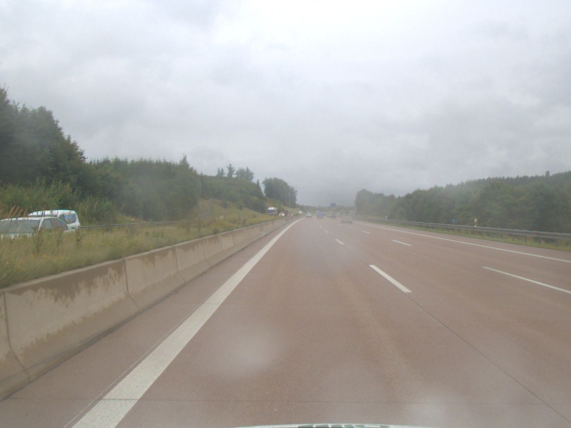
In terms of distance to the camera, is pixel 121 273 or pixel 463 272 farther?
pixel 463 272

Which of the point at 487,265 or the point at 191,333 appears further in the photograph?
the point at 487,265

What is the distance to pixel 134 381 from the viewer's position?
17.3 feet

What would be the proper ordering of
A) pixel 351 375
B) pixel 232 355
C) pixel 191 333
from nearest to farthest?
pixel 351 375 < pixel 232 355 < pixel 191 333

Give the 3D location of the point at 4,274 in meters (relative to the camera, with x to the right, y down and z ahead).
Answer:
(-2.57, 0.53, 5.41)

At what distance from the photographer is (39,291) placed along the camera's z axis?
583 centimetres

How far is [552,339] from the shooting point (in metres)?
7.13

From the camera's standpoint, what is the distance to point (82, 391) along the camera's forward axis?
16.5 feet

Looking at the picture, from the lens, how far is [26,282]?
19.1ft

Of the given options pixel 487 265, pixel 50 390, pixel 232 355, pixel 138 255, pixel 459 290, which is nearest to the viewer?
pixel 50 390

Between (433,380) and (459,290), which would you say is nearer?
(433,380)

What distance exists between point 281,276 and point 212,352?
299 inches

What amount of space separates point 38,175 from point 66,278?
78.1 meters

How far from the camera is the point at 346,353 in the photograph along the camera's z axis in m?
6.40

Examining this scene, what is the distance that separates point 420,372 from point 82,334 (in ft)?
12.1

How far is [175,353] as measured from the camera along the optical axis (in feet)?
21.1

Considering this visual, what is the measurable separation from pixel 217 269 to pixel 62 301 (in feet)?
30.5

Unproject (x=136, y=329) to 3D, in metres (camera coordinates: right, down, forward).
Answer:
(-1.93, 1.43, 7.61)

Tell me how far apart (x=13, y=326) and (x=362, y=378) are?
3.19 meters

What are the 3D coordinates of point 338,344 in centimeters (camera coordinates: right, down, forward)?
(63, 147, 680)

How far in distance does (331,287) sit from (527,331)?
498 cm

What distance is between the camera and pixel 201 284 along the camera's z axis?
1229 cm

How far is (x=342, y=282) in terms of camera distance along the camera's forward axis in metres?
12.8
